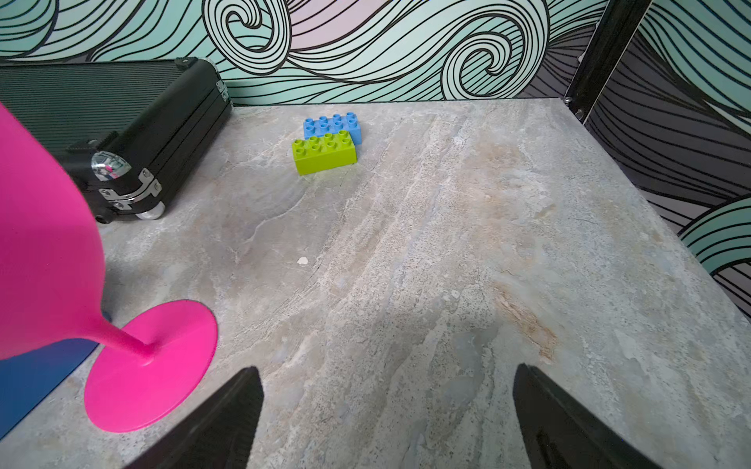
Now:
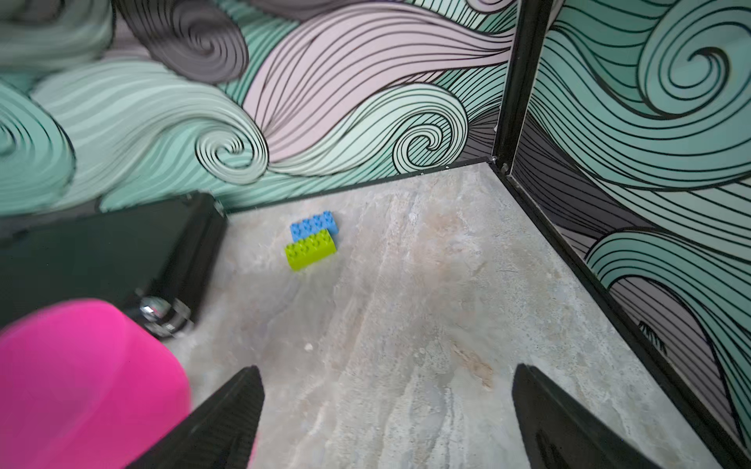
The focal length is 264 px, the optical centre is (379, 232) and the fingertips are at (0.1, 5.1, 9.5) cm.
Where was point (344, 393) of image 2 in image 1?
[341, 325]
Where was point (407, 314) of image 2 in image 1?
[440, 247]
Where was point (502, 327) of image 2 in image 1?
[573, 286]
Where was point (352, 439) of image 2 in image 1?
[342, 386]
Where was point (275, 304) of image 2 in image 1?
[269, 206]
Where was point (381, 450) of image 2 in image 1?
[382, 410]
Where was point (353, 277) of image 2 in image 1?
[372, 193]
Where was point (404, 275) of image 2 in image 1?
[440, 202]
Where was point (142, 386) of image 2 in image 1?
out of view
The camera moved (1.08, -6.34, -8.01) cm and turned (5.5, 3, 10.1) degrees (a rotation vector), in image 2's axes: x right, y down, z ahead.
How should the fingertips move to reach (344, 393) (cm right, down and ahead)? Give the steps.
Match in image 1: (341, 325)
Lens distortion: small, but non-square pixels can throw off triangulation
Estimated depth: about 25.4 cm
Right of the camera: about -3.4 cm
Down from the camera: about 14.5 cm
From the fingertips = (right, down, depth) - fingertips = (-3.4, 14.5, 25.4) - (0.1, 5.1, 9.5) = (-3.5, 9.4, 15.9) cm
Would the fingertips close on that exact spot? no
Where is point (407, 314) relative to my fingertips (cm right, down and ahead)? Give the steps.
Match in image 1: (440, 247)
Lens distortion: small, but non-square pixels can throw off triangulation
Estimated depth: about 30.3 cm
Right of the camera: about 3.2 cm
Down from the camera: about 8.8 cm
From the fingertips = (right, down, depth) - fingertips = (3.2, 8.8, 30.3) - (0.1, 5.1, 9.5) = (3.1, 3.7, 20.8) cm
Would the fingertips close on that exact spot? no
